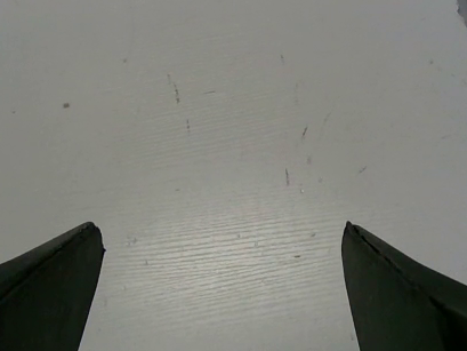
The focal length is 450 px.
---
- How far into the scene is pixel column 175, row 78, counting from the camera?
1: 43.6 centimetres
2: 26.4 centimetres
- 1
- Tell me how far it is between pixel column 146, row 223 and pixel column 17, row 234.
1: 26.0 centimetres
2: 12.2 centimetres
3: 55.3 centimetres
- 2
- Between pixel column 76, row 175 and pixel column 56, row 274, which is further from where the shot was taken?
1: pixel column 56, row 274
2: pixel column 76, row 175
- 2
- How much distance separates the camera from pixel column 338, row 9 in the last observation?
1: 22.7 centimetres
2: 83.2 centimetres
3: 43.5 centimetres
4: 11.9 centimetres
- 3
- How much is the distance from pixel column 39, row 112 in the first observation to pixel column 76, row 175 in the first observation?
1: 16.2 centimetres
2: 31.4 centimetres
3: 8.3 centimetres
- 3
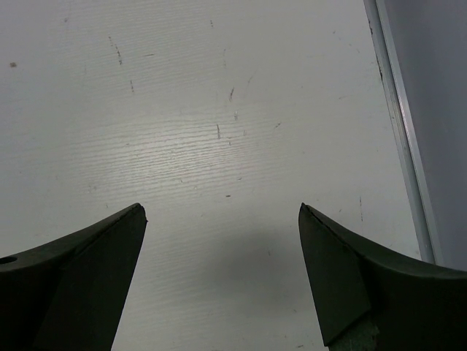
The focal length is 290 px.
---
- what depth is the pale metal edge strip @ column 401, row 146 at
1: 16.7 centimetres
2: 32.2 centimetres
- 2
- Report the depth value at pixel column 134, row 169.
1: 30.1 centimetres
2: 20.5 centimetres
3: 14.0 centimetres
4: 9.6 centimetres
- 1
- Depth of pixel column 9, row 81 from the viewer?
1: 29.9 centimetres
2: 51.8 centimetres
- 1
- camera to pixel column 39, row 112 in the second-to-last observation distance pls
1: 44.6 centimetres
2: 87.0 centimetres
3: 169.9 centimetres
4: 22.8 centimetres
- 1
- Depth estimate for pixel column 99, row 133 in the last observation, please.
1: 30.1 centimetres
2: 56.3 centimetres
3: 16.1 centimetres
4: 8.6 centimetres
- 1
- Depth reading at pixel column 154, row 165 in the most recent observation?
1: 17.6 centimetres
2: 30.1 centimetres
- 2
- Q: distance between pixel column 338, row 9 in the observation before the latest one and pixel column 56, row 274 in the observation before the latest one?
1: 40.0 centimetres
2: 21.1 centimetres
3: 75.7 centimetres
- 1
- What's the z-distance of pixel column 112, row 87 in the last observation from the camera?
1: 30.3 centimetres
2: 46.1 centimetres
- 1
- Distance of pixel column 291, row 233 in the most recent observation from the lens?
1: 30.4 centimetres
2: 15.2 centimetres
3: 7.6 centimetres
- 1
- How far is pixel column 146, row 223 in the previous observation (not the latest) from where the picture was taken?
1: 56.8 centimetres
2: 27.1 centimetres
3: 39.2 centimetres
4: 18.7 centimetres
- 3
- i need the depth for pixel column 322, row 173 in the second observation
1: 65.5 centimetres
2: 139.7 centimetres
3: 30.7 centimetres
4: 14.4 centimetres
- 3
